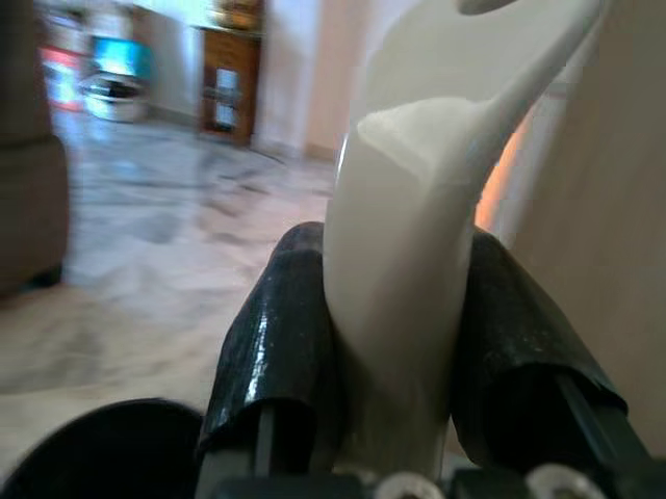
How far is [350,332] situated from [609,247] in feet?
2.69

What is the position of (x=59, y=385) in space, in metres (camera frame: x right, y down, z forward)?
(-0.613, 0.317, 0.944)

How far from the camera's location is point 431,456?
7.2 cm

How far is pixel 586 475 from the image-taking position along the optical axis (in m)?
0.07

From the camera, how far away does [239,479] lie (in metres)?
0.09

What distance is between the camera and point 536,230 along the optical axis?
0.74 m

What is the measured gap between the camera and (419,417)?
0.217ft

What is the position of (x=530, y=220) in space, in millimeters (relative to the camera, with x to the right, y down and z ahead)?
(345, -40, 741)

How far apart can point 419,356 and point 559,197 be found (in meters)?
0.76

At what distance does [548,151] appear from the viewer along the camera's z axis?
0.70 meters

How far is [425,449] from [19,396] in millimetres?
1118

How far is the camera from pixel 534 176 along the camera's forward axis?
716mm

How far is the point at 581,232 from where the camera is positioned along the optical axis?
28.75 inches

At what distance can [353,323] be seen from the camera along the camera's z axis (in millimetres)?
60

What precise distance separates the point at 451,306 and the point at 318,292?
0.064 feet

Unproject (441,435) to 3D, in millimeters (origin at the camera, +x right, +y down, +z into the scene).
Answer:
(18, 33, 72)
